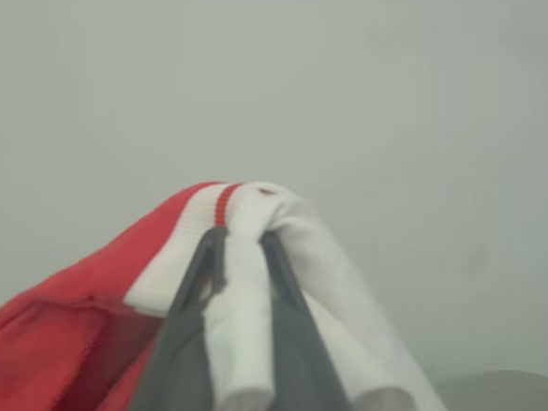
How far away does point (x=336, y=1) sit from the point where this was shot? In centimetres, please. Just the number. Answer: 54.5
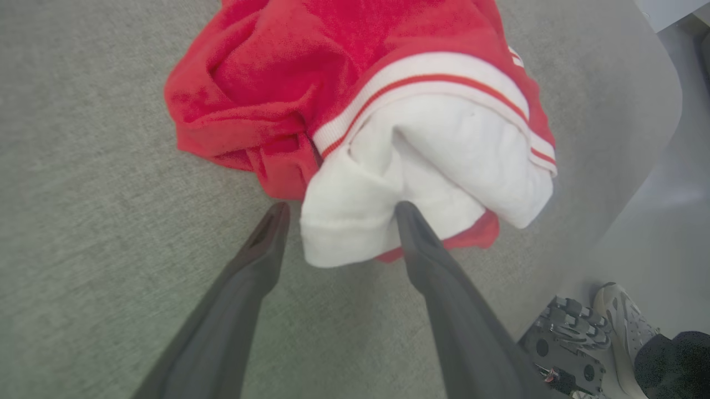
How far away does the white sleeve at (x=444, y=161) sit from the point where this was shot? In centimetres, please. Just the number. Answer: 10.1
